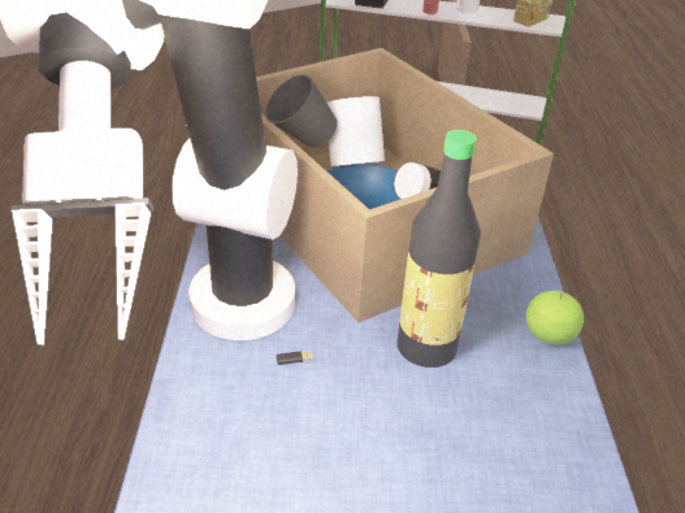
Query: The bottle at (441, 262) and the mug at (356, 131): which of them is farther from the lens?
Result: The mug.
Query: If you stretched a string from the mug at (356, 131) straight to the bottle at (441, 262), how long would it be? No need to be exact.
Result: 14 inches.
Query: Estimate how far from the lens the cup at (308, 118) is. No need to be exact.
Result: 40 inches.
